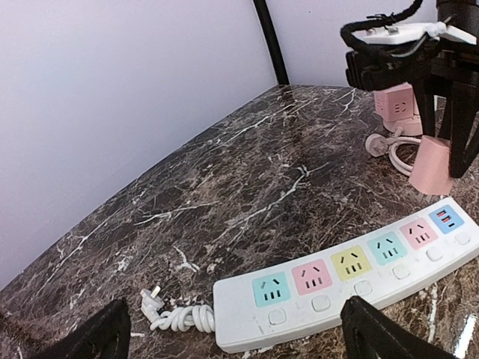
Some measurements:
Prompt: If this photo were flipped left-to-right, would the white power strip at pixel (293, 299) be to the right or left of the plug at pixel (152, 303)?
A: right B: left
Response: B

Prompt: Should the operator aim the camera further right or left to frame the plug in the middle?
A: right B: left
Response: B

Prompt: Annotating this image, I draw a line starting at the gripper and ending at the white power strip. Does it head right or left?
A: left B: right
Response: B

